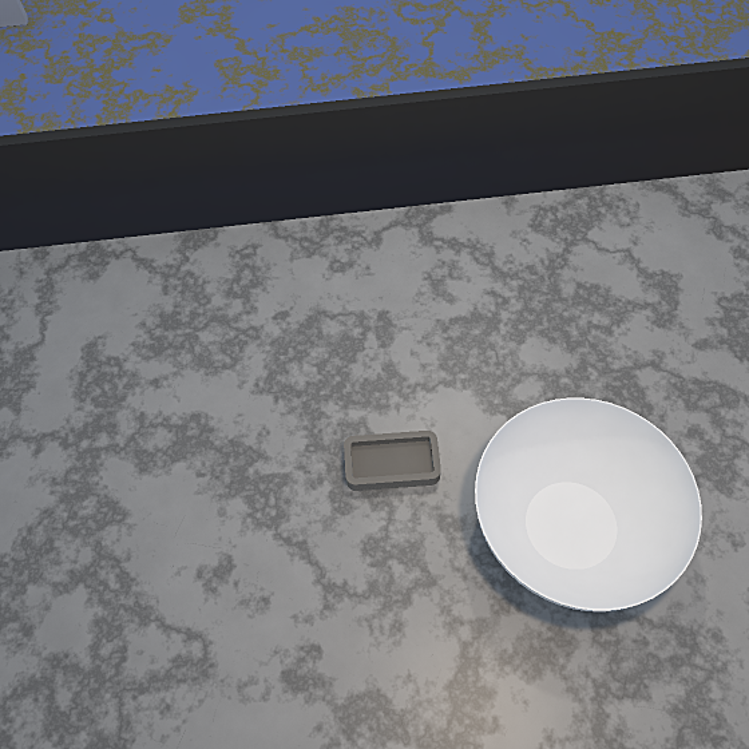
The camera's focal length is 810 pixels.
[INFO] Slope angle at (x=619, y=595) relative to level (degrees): 55
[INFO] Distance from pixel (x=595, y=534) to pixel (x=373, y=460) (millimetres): 290
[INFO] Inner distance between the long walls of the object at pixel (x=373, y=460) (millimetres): 50
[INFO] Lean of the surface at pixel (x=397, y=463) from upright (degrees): 90
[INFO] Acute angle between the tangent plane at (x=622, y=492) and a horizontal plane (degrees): 41
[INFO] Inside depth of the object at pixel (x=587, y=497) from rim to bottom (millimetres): 97
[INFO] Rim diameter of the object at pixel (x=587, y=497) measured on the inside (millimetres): 249
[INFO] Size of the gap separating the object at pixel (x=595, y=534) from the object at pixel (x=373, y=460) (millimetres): 72
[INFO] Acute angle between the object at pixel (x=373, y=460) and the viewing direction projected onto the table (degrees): 89
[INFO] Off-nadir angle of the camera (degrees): 29
